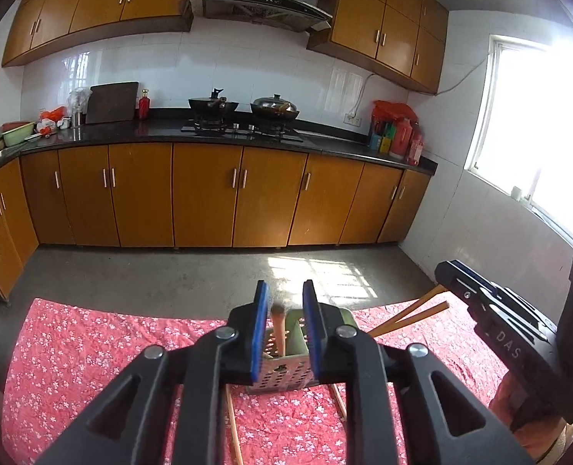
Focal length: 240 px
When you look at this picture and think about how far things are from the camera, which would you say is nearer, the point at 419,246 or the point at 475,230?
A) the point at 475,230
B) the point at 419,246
A
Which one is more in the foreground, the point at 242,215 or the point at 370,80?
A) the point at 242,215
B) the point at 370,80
A
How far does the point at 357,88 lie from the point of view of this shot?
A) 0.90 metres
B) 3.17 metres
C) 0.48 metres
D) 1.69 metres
D
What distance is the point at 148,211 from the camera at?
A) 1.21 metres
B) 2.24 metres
A
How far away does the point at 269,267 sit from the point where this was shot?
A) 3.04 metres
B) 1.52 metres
B
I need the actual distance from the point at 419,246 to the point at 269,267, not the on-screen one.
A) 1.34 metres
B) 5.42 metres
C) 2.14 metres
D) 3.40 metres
A
